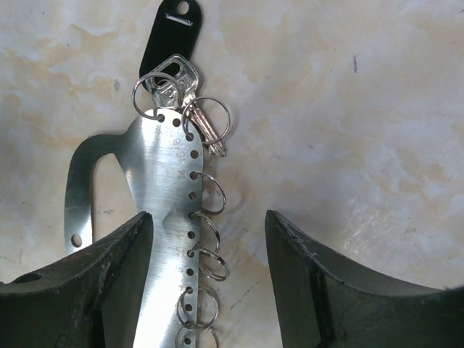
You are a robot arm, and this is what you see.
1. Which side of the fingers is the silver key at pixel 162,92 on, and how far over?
left by 0.024 m
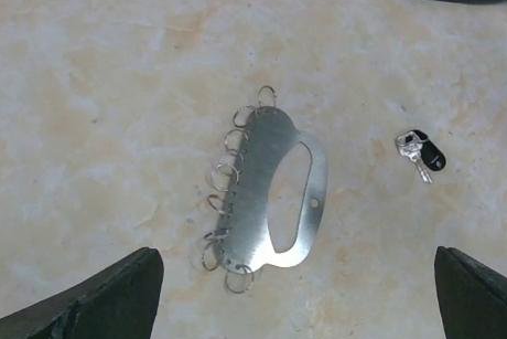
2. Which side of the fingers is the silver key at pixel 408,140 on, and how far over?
right by 0.108 m
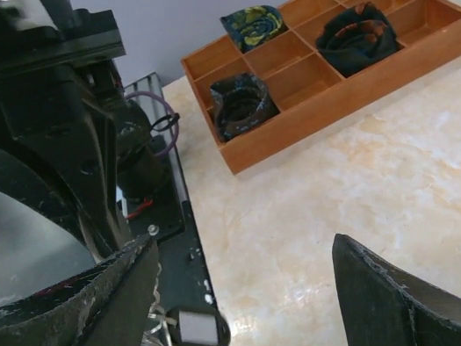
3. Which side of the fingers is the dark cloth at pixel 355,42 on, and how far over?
right by 0.131 m
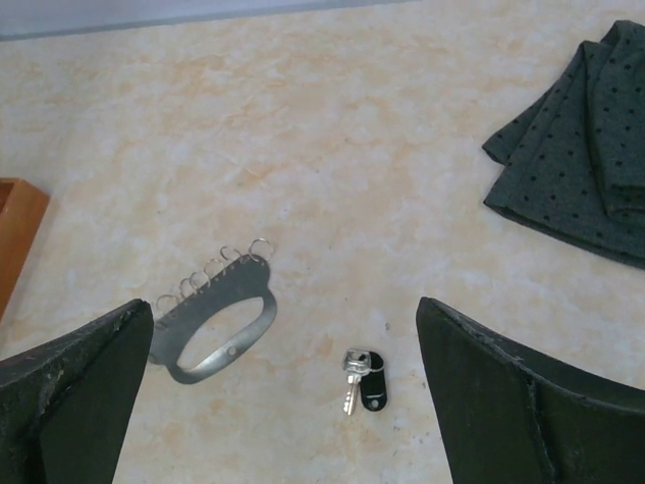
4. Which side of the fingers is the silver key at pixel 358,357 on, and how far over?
right by 0.057 m
